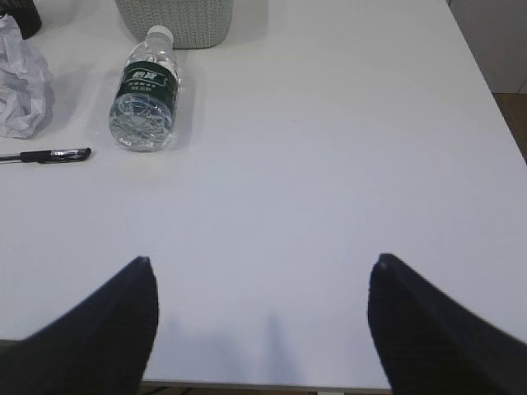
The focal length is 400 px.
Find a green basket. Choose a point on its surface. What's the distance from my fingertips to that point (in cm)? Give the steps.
Where the fingertips would meet: at (261, 266), depth ≈ 12.1 cm
Green basket: at (177, 20), depth ≈ 50.4 cm
Forward = object depth − fingertip depth = 50.4 − 12.1 = 38.3 cm
Right of the fingertips ≈ -10.8 cm
Down from the fingertips ≈ -22.5 cm
Distance = √(forward² + right² + down²) = √(38.3² + (-10.8)² + (-22.5)²) = 45.7 cm
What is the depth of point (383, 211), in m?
0.392
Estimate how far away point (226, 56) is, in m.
0.543
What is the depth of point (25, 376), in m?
0.064
